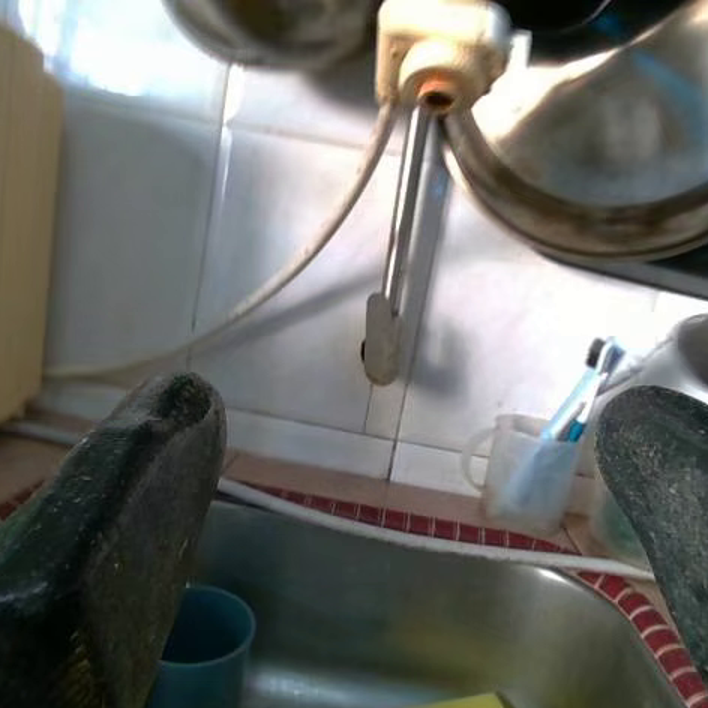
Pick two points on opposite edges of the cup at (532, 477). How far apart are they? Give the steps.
Real size ≈ 9.9 cm
Edge pixels: (467, 445), (569, 496)
Size in pixels = √((569 − 467)² + (496 − 445)²) = 114 px
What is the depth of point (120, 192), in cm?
51.2
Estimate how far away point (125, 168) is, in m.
0.509
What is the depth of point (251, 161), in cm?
50.6
